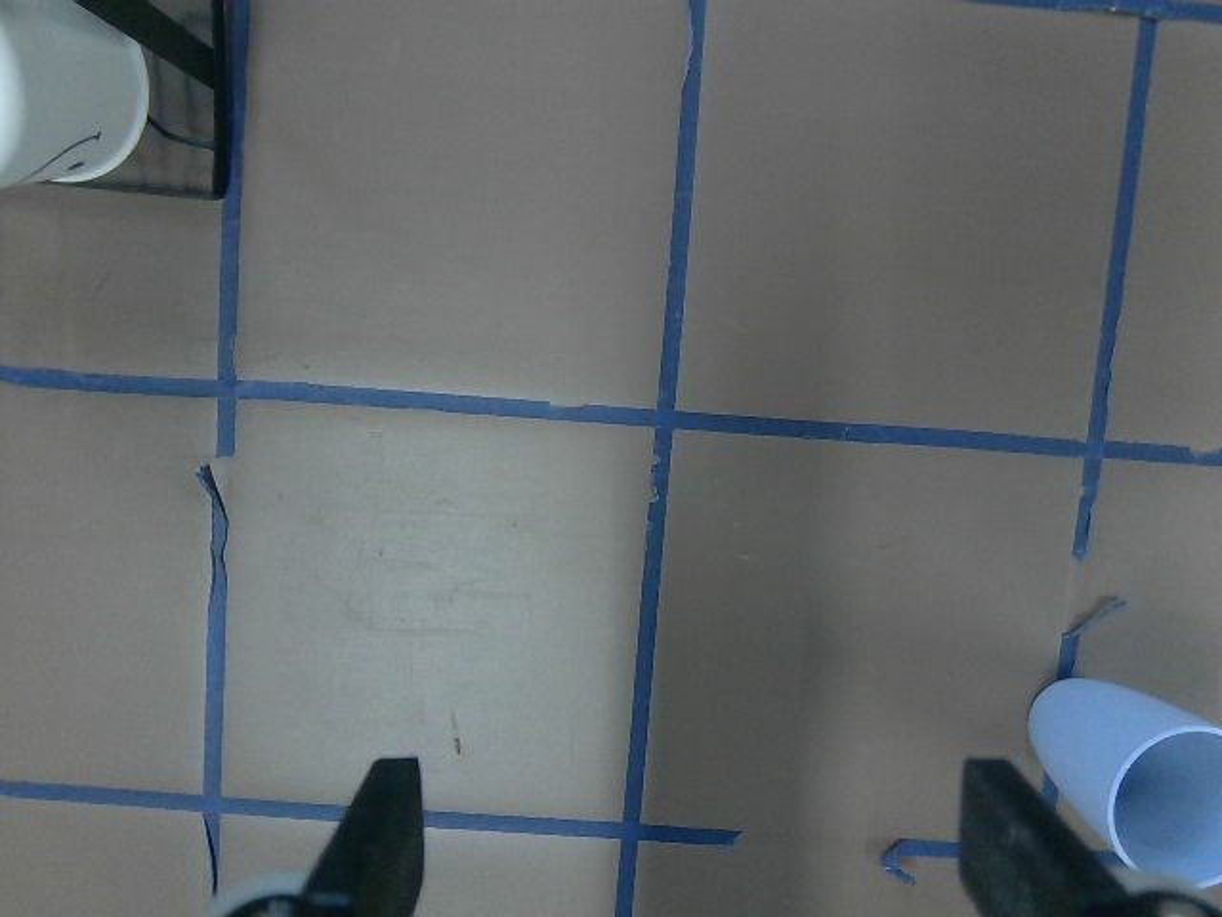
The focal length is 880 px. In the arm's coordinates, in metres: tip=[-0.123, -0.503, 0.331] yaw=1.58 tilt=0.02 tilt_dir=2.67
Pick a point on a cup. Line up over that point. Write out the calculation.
Cup: at (73, 75)
Where the gripper would land: (633, 513)
Gap right in the picture: about -0.227 m
Gap up in the picture: about 0.200 m
Picture right, in the arm's axes = (cos(yaw), sin(yaw)) = (cos(1.58), sin(1.58)) = (-0.009, 1.000)
Picture up, in the arm's axes = (-sin(yaw), cos(yaw)) = (-1.000, -0.009)
Move = gap right * picture right + gap up * picture up = -0.227 * (-0.009, 1.000) + 0.200 * (-1.000, -0.009) = (-0.198, -0.229) m
Goal = tip + move = (-0.123, -0.503) + (-0.198, -0.229) = (-0.321, -0.732) m
Length of the move = sqrt((-0.198)^2 + (-0.229)^2) = 0.303 m
Lined up to begin with (within 0.02 m)? 0.303 >= 0.02, so no
